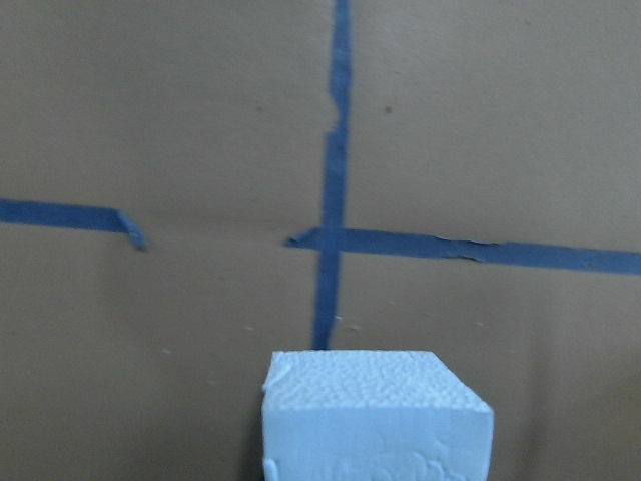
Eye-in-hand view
The picture puts the point at column 548, row 330 at a depth of 20 centimetres.
From the point at column 486, row 23 to the point at column 494, row 179 it is 7 centimetres.
The 3D distance between the point at column 548, row 330 and the point at column 444, row 333 comes to 5 centimetres.
By my estimate, the point at column 444, row 333 is 20 centimetres from the camera.
The point at column 597, row 36 is at a depth of 20 centimetres.
The point at column 494, row 179 lies at roughly 20 centimetres from the camera.
